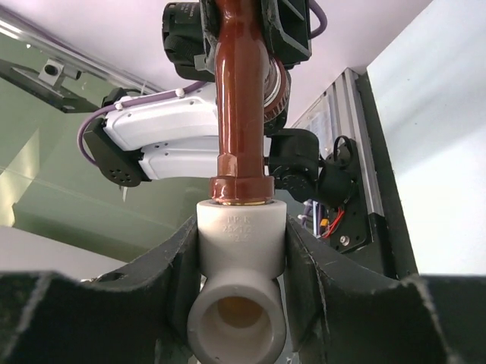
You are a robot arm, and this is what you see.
Is the threaded brown tube at (241, 182) within a radius of 7.9 centimeters around the gripper fingertips?
(A) Yes
(B) No
Answer: A
How far to the left or right of where the gripper is pointing is the white elbow fitting?
Answer: Left by 0.2 centimeters.
